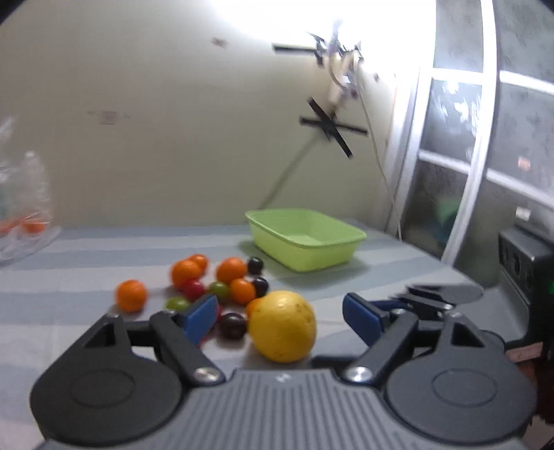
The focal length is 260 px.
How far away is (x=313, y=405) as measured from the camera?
0.049 metres

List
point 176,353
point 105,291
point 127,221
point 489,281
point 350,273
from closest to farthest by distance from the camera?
point 176,353, point 105,291, point 350,273, point 127,221, point 489,281

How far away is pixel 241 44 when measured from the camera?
422mm

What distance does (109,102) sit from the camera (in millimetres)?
351

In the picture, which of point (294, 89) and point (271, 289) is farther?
point (294, 89)

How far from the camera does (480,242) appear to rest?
0.531 m

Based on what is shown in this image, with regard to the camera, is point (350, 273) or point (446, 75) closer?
point (350, 273)

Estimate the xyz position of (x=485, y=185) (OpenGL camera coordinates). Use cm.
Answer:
(51.8, 13.4, -49.6)

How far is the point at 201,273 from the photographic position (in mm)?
307

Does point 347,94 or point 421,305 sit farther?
point 347,94

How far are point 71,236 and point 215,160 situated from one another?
34.3cm

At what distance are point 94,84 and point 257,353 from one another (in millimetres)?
521

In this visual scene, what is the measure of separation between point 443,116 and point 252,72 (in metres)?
0.560

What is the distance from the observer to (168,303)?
0.252 meters

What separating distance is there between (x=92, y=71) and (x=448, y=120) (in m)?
0.889

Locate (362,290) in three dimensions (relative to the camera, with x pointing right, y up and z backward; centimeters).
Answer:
(12.2, -8.1, -37.8)

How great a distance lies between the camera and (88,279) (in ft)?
0.923

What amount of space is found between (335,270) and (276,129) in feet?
1.116

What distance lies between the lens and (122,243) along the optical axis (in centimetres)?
40.1

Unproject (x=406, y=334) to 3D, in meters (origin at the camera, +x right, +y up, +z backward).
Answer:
(0.043, -0.034, -0.078)

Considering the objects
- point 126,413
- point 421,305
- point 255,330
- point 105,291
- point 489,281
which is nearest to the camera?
point 126,413

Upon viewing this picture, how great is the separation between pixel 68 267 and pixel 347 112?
0.712 metres

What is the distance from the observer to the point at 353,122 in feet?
2.109
